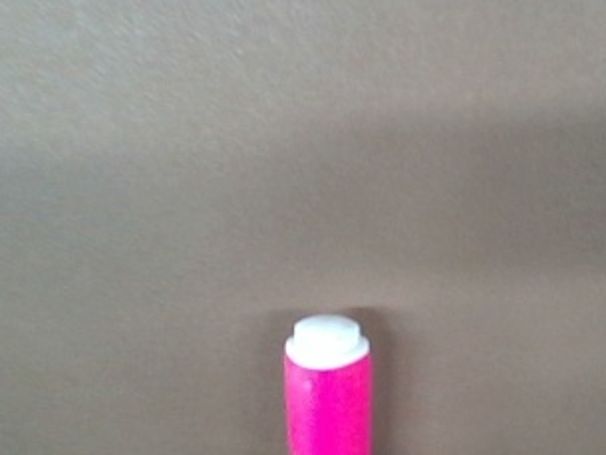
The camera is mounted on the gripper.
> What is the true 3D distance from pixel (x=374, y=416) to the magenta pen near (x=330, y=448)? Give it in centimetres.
It comes to 2.0 centimetres.
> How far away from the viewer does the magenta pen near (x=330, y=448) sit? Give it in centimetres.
13.9 centimetres, roughly.
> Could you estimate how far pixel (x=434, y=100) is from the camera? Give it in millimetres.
Looks like 142 millimetres.
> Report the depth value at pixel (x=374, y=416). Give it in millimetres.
About 157 millimetres from the camera.
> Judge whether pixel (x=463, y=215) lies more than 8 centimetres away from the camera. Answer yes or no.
yes
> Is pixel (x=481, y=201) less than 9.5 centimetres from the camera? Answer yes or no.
no
